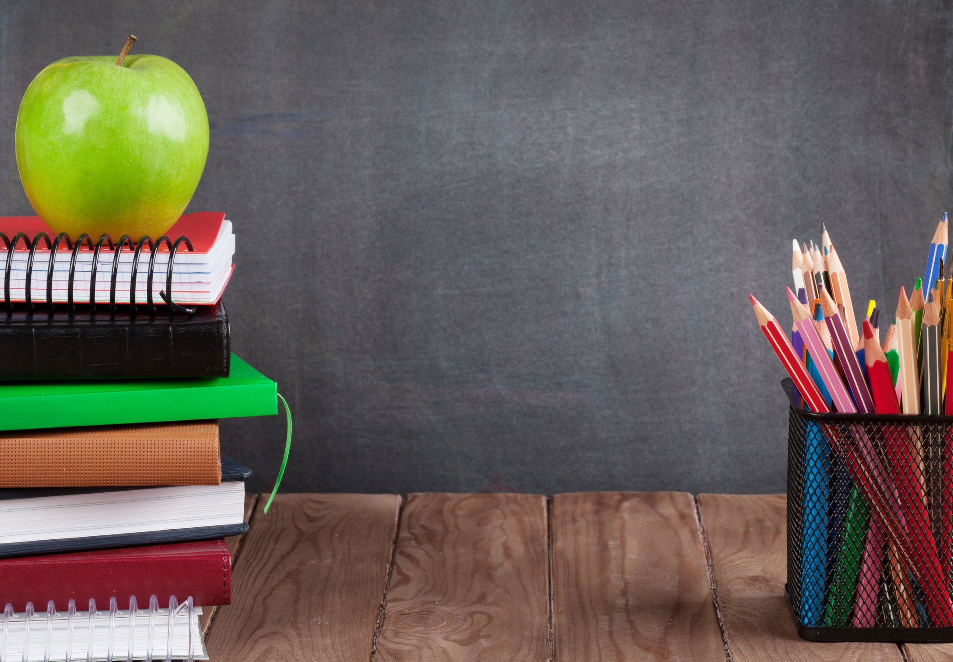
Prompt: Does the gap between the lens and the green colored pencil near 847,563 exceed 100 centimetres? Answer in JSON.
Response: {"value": false}

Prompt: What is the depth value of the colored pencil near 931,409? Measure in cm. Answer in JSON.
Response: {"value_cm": 56}

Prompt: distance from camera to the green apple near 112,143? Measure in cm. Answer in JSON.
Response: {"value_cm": 56}

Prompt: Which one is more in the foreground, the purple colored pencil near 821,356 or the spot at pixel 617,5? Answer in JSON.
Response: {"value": "purple colored pencil near 821,356"}

